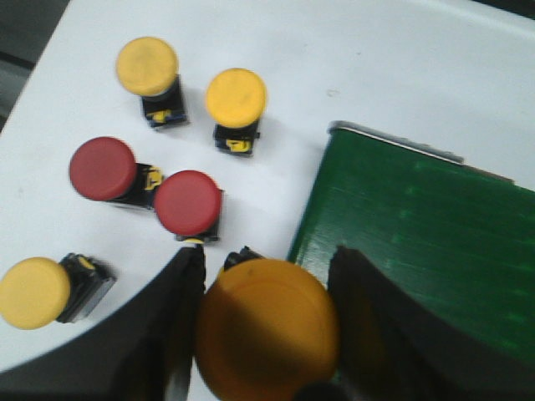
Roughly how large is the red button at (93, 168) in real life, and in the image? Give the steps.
Actual span ≈ 3.8 cm
Edges: (69, 168), (136, 168)
Span in the image = 136 − 69 = 67 px
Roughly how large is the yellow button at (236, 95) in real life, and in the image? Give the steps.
Actual span ≈ 3.7 cm
Edges: (236, 68), (236, 128)
Span in the image = 128 − 68 = 60 px
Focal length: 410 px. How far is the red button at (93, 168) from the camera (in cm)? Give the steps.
Distance = focal length × actual span / span in the image = 410 × 3.8 / 67 = 23.3 cm
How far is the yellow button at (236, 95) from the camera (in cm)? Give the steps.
Distance = focal length × actual span / span in the image = 410 × 3.7 / 60 = 25.3 cm
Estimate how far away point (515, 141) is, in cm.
32.0
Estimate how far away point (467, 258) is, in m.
0.235
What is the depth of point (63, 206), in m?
0.308
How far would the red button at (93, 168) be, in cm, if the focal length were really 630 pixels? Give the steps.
Distance = focal length × actual span / span in the image = 630 × 3.8 / 67 = 35.7 cm
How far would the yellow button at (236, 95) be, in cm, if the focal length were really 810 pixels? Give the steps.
Distance = focal length × actual span / span in the image = 810 × 3.7 / 60 = 50.0 cm
